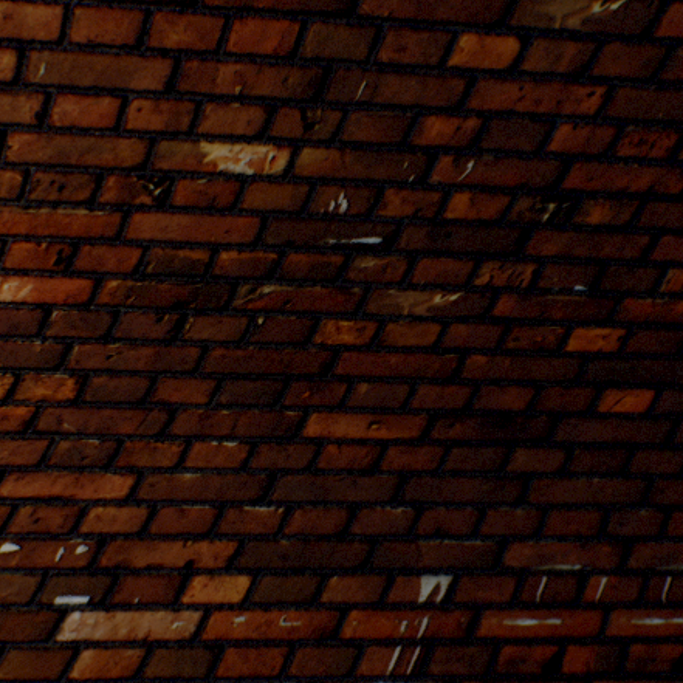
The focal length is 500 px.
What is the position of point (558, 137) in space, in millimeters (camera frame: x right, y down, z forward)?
(533, -510, 1344)

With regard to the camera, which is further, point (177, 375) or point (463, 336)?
point (463, 336)

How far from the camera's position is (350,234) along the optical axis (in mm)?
1317

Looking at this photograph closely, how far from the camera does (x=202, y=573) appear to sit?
1.21 meters

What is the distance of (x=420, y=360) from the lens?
139 cm

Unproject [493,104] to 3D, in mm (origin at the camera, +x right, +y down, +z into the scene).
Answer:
(360, -576, 1292)

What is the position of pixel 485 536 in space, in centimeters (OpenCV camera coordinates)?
(38, 53, 136)

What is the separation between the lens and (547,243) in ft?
4.64

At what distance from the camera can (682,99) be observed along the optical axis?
1368 millimetres

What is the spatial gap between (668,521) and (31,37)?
202 centimetres

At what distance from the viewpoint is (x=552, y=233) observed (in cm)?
141

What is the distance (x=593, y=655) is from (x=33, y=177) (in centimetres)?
187

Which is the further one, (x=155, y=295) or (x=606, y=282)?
(x=606, y=282)

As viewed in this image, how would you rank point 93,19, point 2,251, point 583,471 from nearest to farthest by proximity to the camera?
point 93,19 < point 2,251 < point 583,471

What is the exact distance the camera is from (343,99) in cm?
123

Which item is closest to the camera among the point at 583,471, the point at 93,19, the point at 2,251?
the point at 93,19

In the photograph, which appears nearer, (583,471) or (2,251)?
(2,251)

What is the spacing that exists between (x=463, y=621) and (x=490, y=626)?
70mm

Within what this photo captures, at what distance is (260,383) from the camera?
1.31 metres

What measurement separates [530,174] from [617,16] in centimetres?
37

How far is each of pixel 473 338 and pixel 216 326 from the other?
2.30 feet

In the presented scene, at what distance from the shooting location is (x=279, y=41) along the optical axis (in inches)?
45.6

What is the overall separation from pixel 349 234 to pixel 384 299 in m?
0.20
